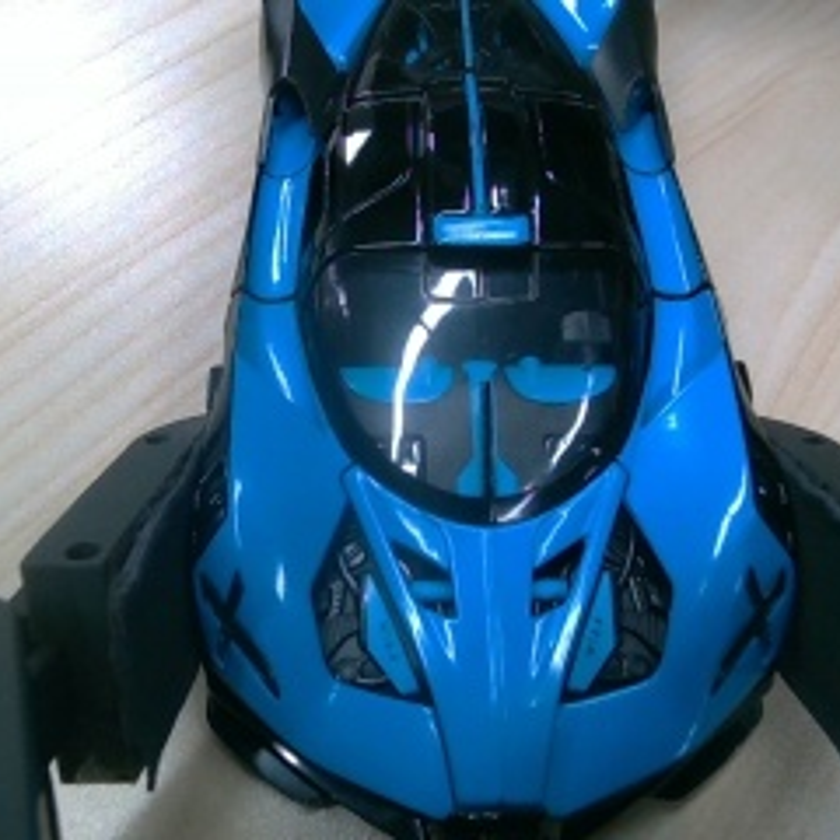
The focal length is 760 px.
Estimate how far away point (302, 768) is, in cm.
7.1
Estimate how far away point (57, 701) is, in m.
0.06
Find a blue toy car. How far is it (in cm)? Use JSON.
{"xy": [495, 568], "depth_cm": 7.2}
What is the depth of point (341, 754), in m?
0.07
